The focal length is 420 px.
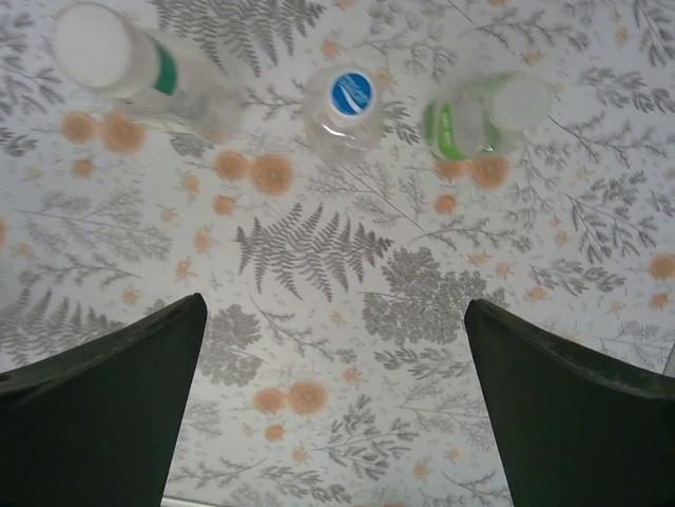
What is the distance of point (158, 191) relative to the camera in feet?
1.330

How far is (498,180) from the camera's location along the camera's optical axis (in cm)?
41.8

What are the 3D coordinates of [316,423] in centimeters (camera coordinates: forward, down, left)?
(45.3, 18.7, 2.5)

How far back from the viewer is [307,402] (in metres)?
0.448

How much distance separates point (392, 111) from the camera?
15.86 inches

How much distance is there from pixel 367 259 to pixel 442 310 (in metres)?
0.097

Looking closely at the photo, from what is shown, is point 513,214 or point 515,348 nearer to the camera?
point 515,348

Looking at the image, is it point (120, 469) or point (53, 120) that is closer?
point (120, 469)

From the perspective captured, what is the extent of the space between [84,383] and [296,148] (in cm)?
34.9

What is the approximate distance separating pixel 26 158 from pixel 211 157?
176 millimetres

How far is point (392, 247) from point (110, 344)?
13.66 inches

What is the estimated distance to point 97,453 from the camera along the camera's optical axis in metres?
0.084

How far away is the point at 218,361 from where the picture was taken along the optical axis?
43.6 centimetres

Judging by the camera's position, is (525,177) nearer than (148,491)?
No

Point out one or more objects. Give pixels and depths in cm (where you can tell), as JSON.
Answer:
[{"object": "white cap", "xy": [95, 44], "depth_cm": 19.6}, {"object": "plain bottle", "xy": [343, 121], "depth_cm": 25.2}, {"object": "green-labelled bottle", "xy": [464, 121], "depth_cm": 30.4}, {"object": "white-and-green label", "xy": [158, 69]}, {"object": "blue-and-white cap", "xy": [351, 94], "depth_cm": 24.5}, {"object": "pale cap", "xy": [522, 102], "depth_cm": 25.2}]

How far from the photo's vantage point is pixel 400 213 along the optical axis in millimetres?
419

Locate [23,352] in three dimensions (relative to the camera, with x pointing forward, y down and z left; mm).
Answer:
(426, 104, 328)

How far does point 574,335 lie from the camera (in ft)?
1.474
